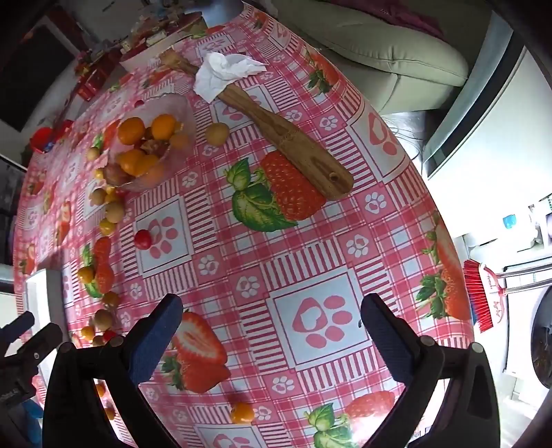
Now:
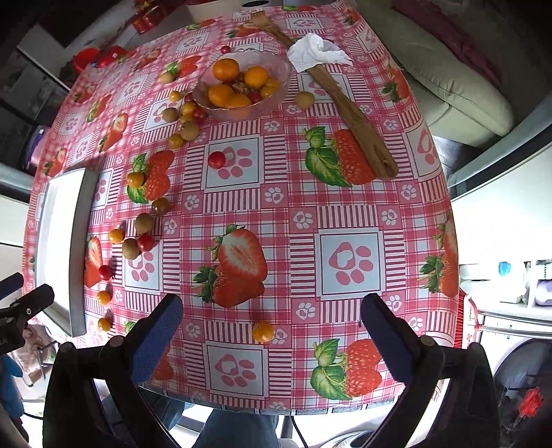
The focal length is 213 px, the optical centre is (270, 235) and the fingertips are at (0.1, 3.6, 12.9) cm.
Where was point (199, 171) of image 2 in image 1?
[133, 255]
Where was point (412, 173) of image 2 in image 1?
[373, 175]
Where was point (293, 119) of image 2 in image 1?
[211, 162]
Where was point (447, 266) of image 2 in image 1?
[450, 283]
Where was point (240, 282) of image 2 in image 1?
[204, 367]
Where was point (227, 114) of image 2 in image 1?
[138, 185]
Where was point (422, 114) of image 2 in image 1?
[361, 95]
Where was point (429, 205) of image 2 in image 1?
[406, 210]
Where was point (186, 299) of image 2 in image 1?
[163, 388]
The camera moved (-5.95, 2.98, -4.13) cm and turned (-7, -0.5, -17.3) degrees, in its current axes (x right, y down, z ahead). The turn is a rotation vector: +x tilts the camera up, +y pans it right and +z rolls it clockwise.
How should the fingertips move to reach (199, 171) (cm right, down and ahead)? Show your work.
Match in image 1: (133, 255)
Lens distortion: too large to triangulate
Depth by eye ≈ 24.2 cm
Right of the camera ≈ -8.8 cm
Down from the camera ≈ -7.8 cm
From the fingertips = (right, down, depth) - fingertips = (-8.8, -7.8, 24.2) - (0.1, 3.6, 12.9) = (-8.9, -11.4, 11.3) cm
Is that point where the fingertips would close? no
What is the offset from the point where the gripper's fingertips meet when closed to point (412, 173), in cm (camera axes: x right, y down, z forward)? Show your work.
Match in image 1: (373, 175)
Lens distortion: too large to triangulate
Depth by eye ≈ 19.9 cm
Right of the camera ≈ 16.4 cm
Down from the camera ≈ -7.1 cm
From the fingertips = (right, down, depth) - fingertips = (16.4, -7.1, 19.9) - (0.1, 3.6, 12.9) = (16.3, -10.7, 7.0) cm
Is that point where the fingertips would close? no
